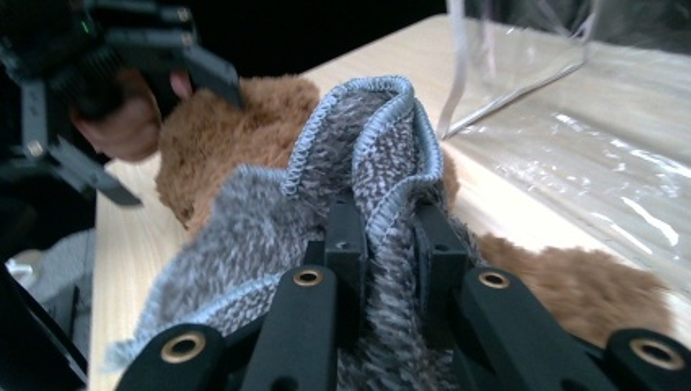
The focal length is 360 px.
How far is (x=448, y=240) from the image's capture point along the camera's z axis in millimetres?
77

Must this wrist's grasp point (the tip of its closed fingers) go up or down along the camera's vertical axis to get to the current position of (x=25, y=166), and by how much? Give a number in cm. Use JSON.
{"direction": "up", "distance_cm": 2.0}

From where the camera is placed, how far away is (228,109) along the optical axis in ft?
0.692

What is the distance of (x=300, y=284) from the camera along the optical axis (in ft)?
0.217

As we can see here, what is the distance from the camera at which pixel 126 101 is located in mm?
237

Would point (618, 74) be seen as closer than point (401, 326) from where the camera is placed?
No

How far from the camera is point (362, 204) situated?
0.299 ft

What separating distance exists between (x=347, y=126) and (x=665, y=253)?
0.735ft

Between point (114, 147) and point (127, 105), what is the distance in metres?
0.032

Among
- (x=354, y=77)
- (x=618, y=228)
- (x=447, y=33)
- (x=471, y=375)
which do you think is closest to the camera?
(x=471, y=375)

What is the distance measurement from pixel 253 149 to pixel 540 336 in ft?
0.566

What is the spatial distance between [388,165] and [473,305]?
0.043 metres

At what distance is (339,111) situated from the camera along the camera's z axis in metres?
0.112

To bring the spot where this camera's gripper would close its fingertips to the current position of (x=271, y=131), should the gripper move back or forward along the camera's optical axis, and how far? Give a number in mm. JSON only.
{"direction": "forward", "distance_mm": 91}

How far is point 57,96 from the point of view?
18.6 centimetres

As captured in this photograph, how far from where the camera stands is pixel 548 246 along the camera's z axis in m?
0.232

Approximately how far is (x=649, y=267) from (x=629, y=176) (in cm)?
8.4

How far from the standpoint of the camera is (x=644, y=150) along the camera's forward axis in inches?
10.89

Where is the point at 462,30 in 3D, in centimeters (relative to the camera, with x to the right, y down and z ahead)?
(8.7, -12.3, 26.2)

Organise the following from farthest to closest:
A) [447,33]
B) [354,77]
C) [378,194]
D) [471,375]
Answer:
[447,33], [354,77], [378,194], [471,375]

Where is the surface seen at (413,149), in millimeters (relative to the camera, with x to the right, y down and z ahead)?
(20, -13, 103)

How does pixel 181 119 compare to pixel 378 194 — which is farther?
pixel 181 119

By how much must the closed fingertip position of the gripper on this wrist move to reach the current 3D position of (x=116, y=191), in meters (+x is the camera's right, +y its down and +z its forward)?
(-0.111, -0.008, 0.046)

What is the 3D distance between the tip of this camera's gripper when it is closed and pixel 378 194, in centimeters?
2.3

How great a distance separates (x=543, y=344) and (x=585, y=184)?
264 millimetres

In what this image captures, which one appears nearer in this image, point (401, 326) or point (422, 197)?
point (401, 326)

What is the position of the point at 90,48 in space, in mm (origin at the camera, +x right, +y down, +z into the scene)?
(-143, -82, 197)
